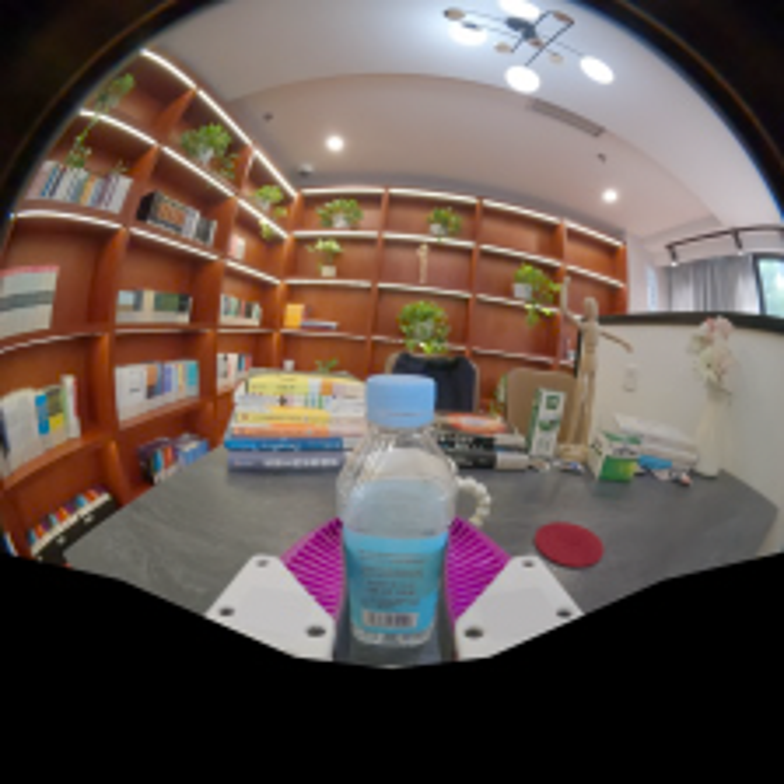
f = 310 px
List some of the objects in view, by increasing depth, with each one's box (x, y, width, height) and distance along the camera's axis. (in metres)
- red round coaster: [536, 522, 66, 45], 0.263 m
- book: [228, 452, 118, 20], 0.367 m
- green white box: [588, 430, 52, 53], 0.427 m
- green white box: [528, 388, 39, 70], 0.528 m
- wooden mannequin: [560, 276, 74, 186], 0.561 m
- chair: [504, 368, 74, 76], 1.124 m
- chair: [385, 350, 95, 63], 1.125 m
- green potted plant: [252, 186, 35, 31], 1.869 m
- green potted plant: [514, 262, 46, 64], 2.243 m
- green potted plant: [427, 206, 35, 32], 2.262 m
- green potted plant: [318, 200, 46, 28], 2.270 m
- green potted plant: [308, 238, 35, 38], 2.350 m
- green potted plant: [399, 301, 53, 53], 2.382 m
- green potted plant: [315, 357, 25, 17], 2.692 m

